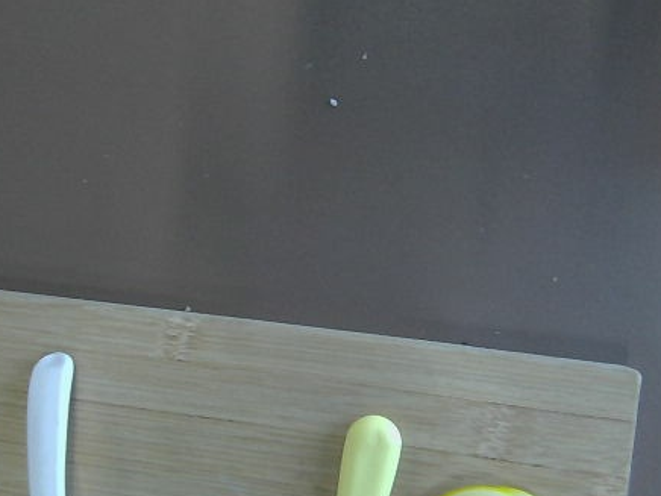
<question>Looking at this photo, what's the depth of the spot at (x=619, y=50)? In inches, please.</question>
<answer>Approximately 11.8 in</answer>
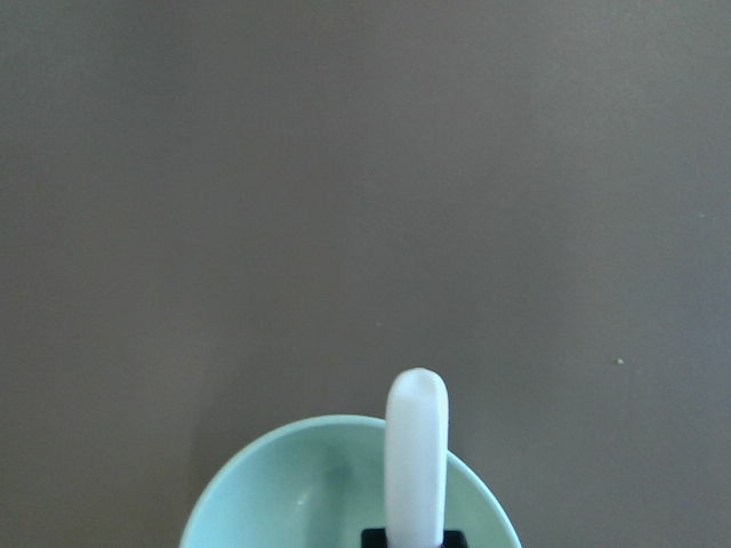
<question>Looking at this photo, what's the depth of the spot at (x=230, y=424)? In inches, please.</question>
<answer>Approximately 10.3 in</answer>
